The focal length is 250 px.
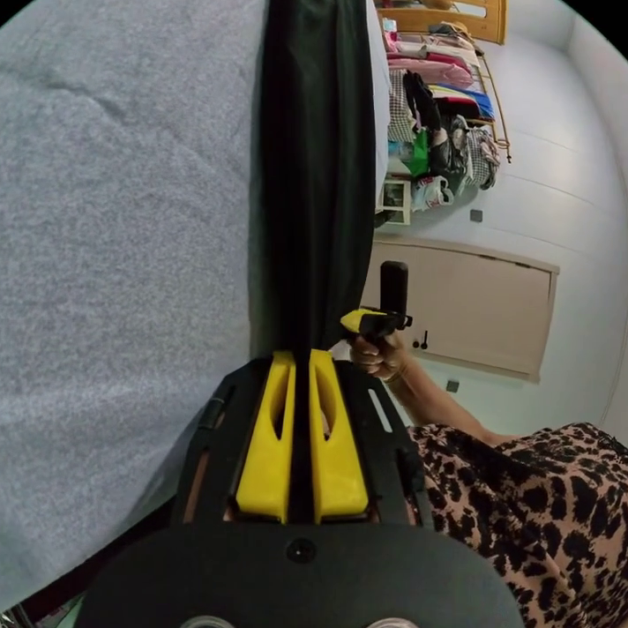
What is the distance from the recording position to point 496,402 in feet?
5.880

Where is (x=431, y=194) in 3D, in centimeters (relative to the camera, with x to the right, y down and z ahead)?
(87.1, -91.7, 166.4)

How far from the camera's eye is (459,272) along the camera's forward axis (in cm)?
189.4

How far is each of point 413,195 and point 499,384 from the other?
1.722 m

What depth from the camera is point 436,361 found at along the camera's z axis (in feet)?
6.685

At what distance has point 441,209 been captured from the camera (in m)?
1.919

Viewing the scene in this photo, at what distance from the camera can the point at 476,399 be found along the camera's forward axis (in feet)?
6.155

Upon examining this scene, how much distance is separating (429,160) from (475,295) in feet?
3.678

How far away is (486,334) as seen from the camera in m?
1.817

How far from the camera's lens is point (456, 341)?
1.927m

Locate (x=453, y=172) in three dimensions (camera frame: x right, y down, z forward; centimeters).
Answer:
(98.9, -104.6, 149.8)

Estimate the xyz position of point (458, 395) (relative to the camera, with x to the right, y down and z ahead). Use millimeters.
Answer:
(1321, 687, 1954)

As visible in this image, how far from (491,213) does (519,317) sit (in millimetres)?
898

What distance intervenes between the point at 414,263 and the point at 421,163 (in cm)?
81.6

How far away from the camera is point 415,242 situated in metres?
2.012

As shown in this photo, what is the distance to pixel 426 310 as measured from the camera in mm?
2021
